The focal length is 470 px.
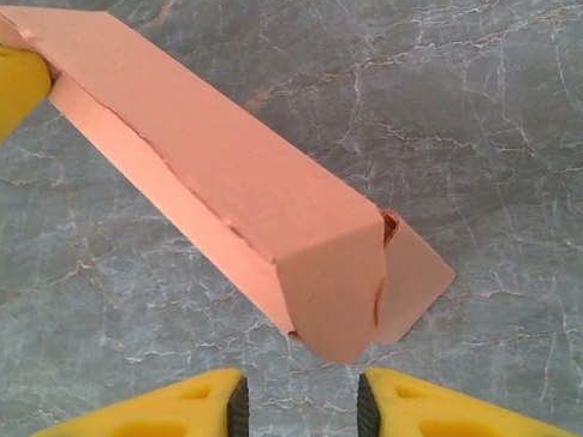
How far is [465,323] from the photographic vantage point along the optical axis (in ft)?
0.64

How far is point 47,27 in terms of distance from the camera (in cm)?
16.6

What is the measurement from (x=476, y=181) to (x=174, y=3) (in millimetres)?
237

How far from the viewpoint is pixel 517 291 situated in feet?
0.62

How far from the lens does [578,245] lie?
18.4 centimetres

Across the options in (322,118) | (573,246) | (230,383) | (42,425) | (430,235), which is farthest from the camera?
(42,425)

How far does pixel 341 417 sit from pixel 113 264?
6.49 inches

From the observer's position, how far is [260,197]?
111mm

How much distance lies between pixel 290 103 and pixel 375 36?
0.189 ft

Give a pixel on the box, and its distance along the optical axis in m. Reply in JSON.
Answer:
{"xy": [237, 168], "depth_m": 0.118}

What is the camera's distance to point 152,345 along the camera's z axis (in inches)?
10.36

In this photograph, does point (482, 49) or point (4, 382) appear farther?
point (4, 382)

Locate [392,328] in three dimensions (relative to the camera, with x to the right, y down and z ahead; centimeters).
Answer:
(4.2, 4.5, 19.3)

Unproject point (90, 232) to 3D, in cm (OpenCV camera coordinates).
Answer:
(-12.9, 0.9, 30.4)

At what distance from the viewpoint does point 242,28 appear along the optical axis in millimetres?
287

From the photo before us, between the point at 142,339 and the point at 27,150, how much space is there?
186 millimetres

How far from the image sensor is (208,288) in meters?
0.26

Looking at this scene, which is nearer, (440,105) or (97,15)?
(97,15)
